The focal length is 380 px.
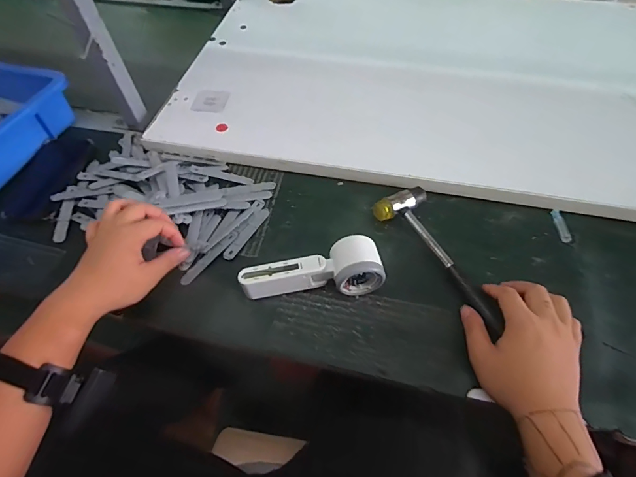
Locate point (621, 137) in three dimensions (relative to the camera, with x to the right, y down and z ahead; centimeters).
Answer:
(50.2, -16.7, 63.1)

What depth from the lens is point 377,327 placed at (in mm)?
449

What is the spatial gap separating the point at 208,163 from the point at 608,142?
65.2 centimetres

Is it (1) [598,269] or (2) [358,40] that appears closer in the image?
(1) [598,269]

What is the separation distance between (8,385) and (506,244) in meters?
0.58

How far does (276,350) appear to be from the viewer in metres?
0.43

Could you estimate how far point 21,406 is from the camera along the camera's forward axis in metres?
0.35

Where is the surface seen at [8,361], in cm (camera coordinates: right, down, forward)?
(-29.2, 11.6, 35.9)

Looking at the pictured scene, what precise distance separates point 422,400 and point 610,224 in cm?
35.1

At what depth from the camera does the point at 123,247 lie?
0.43 m

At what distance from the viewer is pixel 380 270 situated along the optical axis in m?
0.45

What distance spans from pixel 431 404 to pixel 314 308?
0.20 m

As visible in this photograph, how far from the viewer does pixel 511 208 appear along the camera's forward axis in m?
0.54

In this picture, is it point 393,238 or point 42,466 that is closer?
point 42,466

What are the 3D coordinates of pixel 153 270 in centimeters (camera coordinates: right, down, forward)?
(-19.3, 3.8, 44.8)

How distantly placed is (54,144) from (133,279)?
385mm

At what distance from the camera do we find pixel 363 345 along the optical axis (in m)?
0.44

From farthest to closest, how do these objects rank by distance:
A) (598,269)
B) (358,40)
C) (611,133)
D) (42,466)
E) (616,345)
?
1. (358,40)
2. (611,133)
3. (598,269)
4. (616,345)
5. (42,466)

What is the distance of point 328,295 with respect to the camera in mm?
475

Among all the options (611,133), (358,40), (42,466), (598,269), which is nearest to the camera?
(42,466)

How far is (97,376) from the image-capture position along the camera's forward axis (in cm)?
41.6

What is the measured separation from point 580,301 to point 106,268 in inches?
21.71

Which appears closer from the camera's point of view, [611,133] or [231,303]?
[231,303]
